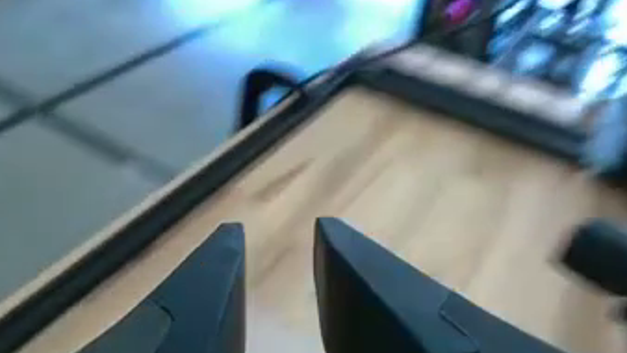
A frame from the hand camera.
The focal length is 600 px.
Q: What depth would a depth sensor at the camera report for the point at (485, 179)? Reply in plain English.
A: Roughly 70.6cm from the viewpoint.
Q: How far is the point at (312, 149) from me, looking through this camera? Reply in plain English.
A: I'd say 70.0cm.
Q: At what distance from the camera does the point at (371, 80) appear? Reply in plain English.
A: 84.2cm, roughly.
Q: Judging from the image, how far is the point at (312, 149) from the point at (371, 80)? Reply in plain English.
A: My estimate is 19.2cm.
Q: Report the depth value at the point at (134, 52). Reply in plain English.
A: The depth is 272.1cm.
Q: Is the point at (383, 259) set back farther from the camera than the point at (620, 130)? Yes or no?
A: no
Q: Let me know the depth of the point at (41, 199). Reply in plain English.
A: Somewhere near 178.9cm.
